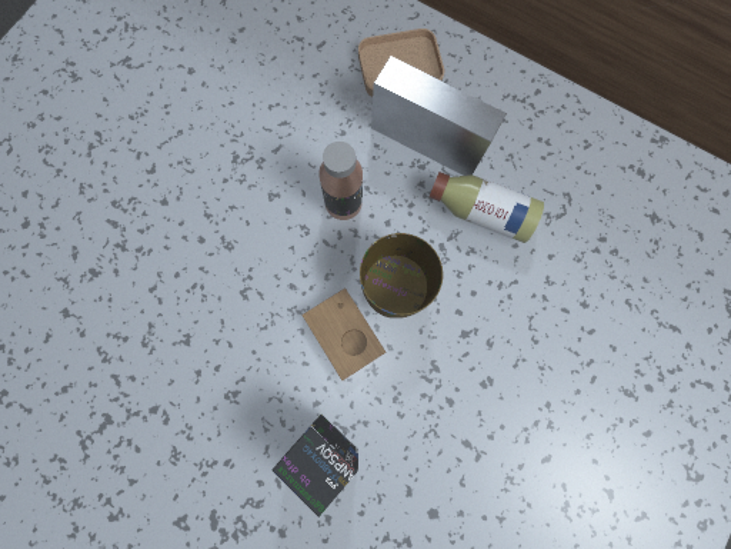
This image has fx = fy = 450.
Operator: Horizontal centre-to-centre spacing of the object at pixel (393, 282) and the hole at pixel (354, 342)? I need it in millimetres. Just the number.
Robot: 76
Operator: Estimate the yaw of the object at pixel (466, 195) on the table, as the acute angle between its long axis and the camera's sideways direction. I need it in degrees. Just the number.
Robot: 22
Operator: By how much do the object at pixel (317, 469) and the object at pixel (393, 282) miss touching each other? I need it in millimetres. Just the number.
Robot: 116
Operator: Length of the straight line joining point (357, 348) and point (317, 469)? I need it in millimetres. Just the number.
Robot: 143
